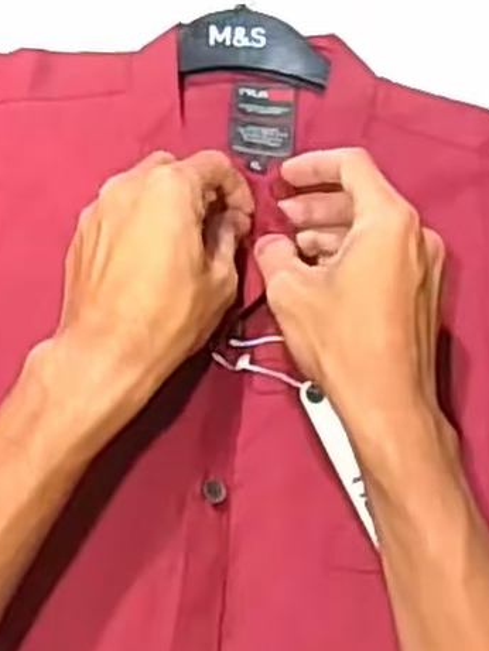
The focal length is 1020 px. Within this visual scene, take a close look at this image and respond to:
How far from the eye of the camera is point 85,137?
1.816 ft

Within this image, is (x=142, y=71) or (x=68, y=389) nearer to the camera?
(x=68, y=389)

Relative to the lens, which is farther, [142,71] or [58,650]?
[142,71]

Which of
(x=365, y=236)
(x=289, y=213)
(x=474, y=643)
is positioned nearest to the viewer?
(x=474, y=643)

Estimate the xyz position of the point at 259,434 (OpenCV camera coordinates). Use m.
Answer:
(0.007, 0.052, 0.508)

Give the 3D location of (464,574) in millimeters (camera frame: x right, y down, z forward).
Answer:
(86, 97, 419)

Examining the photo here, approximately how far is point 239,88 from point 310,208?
0.102 m

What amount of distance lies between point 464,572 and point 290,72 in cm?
29.8

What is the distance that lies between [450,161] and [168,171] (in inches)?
6.86

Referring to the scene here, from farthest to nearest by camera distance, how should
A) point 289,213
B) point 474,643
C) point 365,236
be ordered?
point 289,213, point 365,236, point 474,643

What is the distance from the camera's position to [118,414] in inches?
16.75

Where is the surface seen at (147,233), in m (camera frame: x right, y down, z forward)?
(-0.044, -0.042, 0.457)

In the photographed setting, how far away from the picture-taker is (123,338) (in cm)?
43.6

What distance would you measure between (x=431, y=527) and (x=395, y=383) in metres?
0.060

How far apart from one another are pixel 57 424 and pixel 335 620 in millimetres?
157

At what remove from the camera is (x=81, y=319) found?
450mm

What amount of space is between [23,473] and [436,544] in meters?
0.167

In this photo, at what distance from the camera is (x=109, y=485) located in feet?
1.597

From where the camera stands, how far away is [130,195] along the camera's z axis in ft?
1.533

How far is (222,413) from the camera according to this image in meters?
0.501

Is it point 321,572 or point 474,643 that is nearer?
point 474,643

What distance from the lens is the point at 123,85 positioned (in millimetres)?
562

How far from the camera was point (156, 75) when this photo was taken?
1.857 feet
